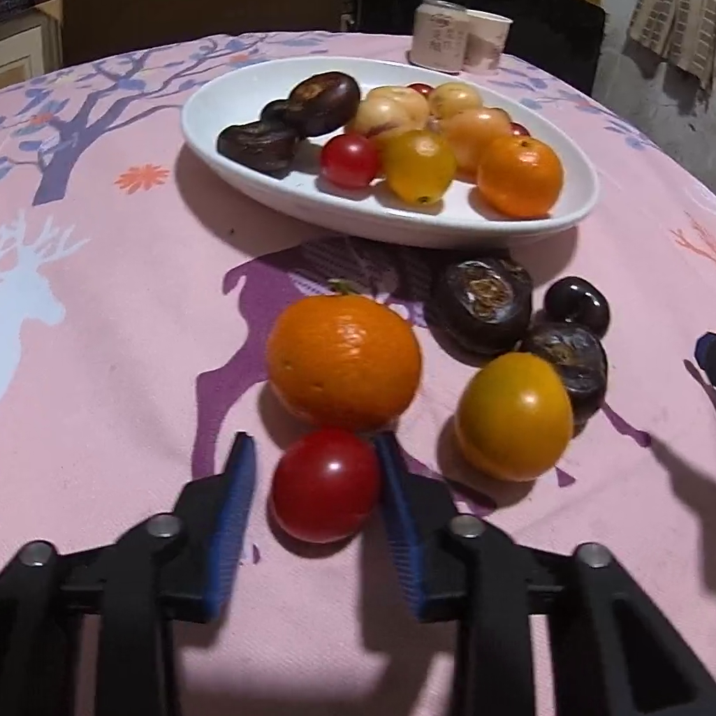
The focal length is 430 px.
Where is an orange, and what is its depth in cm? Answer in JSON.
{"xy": [341, 357], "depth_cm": 11.0}
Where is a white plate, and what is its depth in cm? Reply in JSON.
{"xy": [232, 98], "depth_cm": 25.4}
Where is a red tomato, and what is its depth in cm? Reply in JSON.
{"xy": [325, 480], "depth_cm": 10.0}
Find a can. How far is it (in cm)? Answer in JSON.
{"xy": [442, 23], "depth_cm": 37.2}
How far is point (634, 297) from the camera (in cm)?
18.9
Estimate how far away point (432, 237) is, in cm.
15.9
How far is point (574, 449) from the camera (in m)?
0.134
